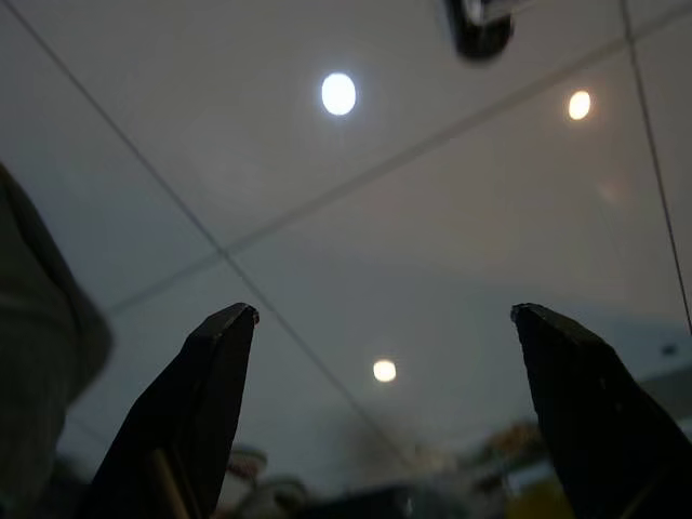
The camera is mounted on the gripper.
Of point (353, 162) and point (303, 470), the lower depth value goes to point (353, 162).
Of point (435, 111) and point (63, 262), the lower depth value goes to point (435, 111).
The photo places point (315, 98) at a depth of fifty-four centimetres.
